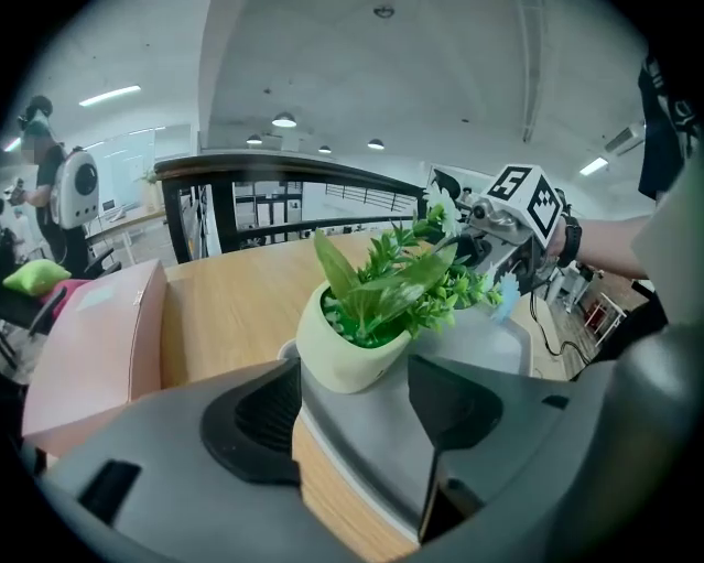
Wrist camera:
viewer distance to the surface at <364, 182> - 70cm
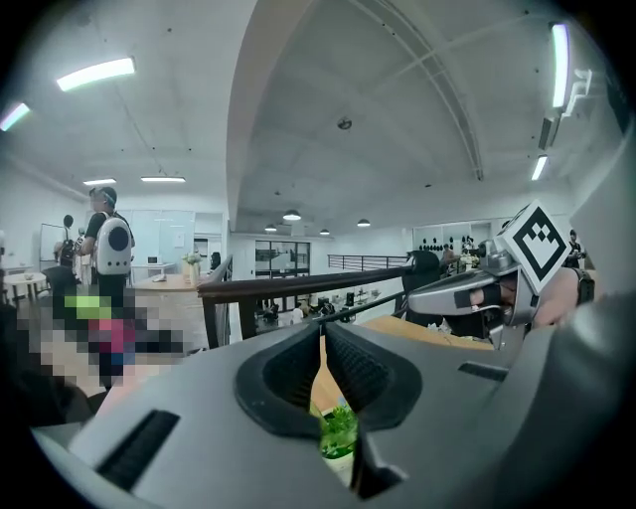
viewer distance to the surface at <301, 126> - 239cm
